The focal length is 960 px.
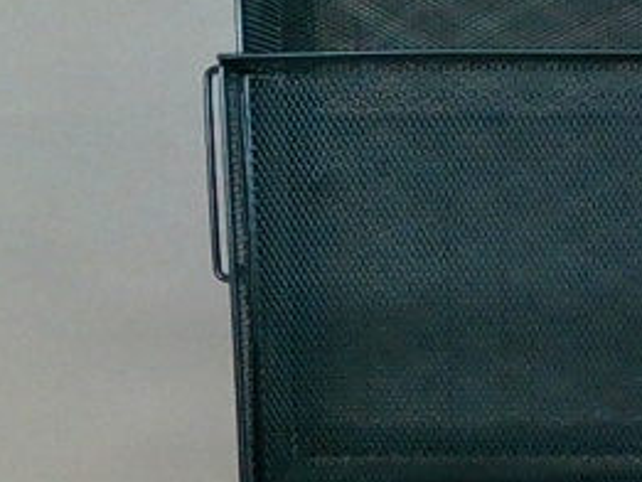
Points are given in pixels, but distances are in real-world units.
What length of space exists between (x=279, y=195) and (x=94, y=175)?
0.181 meters

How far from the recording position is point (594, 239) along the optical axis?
520 mm

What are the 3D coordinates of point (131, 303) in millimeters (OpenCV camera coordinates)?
(-106, 37, 576)

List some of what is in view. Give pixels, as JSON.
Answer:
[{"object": "black two-tier mesh tray", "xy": [515, 67]}]

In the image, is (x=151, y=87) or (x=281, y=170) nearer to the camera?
(x=281, y=170)

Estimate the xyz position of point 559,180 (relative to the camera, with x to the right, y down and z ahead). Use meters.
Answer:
(0.133, -0.034, 0.522)

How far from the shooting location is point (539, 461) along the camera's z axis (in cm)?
45.9

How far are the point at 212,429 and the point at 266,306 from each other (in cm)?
16.9

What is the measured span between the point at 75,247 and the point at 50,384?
0.271 feet

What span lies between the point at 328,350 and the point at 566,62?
0.232m

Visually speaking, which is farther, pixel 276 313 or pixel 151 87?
pixel 151 87

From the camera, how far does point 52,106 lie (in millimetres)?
574

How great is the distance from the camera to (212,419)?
573 millimetres

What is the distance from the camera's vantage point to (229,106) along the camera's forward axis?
41.1 cm

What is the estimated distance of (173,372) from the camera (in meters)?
0.575

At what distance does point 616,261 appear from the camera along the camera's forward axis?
51.9cm

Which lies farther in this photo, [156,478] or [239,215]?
[156,478]

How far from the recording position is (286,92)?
16.57 inches
